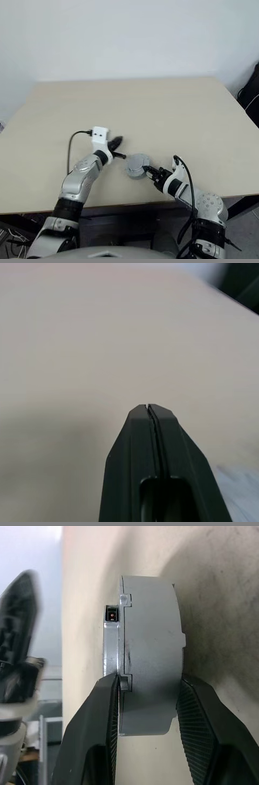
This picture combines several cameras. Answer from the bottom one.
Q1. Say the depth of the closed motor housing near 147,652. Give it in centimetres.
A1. Measured from the camera, the closed motor housing near 147,652 is 8.4 cm away.

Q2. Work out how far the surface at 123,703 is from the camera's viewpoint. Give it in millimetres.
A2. The range from the camera to the surface at 123,703 is 88 mm.

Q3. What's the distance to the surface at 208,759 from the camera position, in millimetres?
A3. Measured from the camera, the surface at 208,759 is 64 mm away.

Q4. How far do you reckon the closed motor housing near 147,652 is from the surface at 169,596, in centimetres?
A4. The 3D distance between the closed motor housing near 147,652 and the surface at 169,596 comes to 2.9 cm.

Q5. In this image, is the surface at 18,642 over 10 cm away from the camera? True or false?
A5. True

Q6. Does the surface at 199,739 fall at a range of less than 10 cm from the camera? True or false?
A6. True

